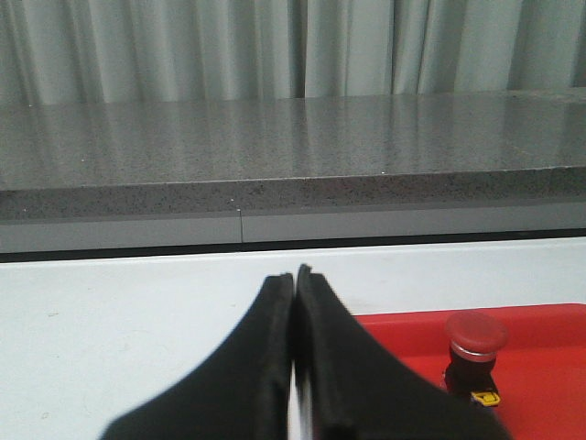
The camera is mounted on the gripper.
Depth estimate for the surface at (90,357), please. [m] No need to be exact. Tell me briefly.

I'd say 0.40 m.

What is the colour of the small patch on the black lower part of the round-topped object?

Yellow

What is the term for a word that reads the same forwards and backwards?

Such a word is called a palindrome.

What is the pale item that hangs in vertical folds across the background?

A curtain

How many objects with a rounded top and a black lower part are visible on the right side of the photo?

One

